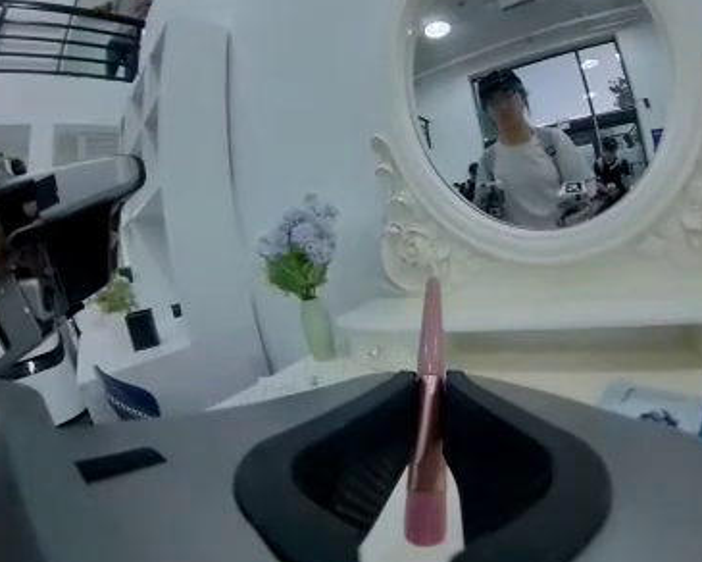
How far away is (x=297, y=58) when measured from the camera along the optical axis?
63.2 centimetres

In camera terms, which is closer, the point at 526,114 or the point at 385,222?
the point at 526,114

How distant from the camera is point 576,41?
0.834 feet

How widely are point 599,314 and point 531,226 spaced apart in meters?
0.172

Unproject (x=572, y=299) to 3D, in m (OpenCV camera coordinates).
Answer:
(0.298, 0.036, 0.326)

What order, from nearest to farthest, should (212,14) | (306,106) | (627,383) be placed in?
1. (627,383)
2. (306,106)
3. (212,14)

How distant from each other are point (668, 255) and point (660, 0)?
0.380 m

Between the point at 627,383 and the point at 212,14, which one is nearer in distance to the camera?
the point at 627,383

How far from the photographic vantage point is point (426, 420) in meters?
0.105

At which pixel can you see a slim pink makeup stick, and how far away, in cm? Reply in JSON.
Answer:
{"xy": [426, 420], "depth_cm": 10.5}

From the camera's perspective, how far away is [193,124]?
0.855 metres

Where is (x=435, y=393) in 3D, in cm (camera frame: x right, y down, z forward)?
(3.0, 4.3, 10.5)

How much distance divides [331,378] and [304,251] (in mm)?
217

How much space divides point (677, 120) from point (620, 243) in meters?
0.194

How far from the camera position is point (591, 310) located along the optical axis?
0.892ft

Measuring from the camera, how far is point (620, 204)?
0.880ft

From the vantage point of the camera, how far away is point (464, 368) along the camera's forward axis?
0.420m

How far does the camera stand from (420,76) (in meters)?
0.441
